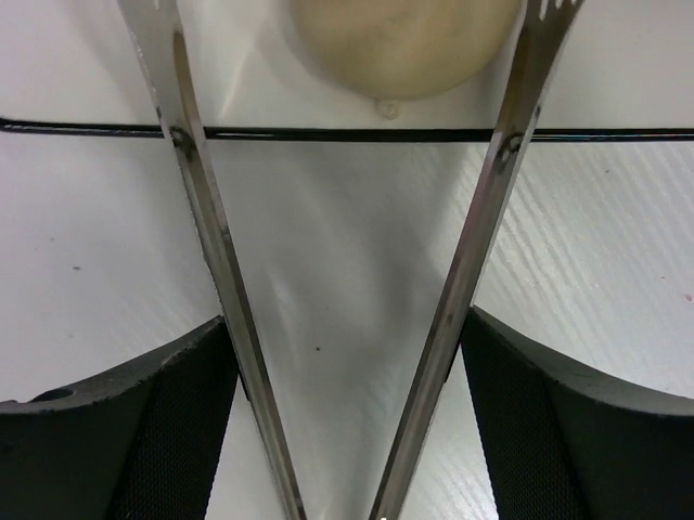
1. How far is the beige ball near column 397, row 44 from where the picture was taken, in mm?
Approximately 99mm
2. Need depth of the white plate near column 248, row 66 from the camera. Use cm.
Approximately 12.8cm
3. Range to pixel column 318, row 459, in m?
Approximately 0.165m
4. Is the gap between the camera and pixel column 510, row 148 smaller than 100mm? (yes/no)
No
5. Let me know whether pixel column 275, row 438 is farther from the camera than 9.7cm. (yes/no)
Yes
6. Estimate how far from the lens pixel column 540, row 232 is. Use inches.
Approximately 5.7in
